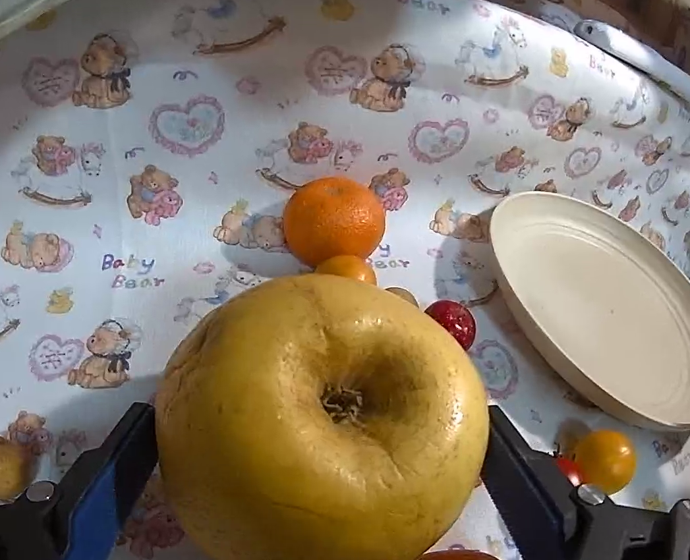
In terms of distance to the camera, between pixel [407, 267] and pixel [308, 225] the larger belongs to pixel [407, 267].
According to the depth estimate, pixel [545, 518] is 7 cm from the camera.
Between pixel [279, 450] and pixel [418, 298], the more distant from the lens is pixel [418, 298].
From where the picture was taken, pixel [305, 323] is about 8 cm away.
